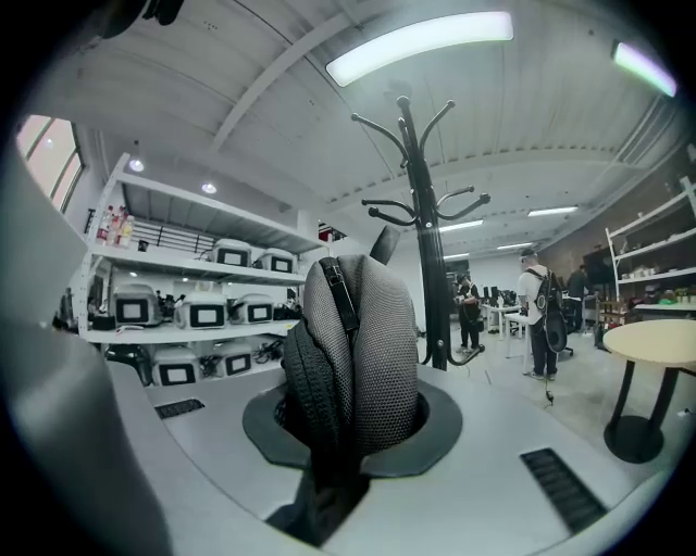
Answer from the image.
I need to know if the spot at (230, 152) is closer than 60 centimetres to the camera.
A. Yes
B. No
B

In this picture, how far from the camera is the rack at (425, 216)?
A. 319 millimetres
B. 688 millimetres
A

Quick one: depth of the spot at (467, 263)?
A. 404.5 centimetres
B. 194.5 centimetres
A

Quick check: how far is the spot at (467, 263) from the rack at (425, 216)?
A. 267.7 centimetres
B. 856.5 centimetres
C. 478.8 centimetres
C

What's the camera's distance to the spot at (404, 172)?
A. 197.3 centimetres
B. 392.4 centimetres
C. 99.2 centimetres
A

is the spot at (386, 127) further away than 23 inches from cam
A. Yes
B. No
A

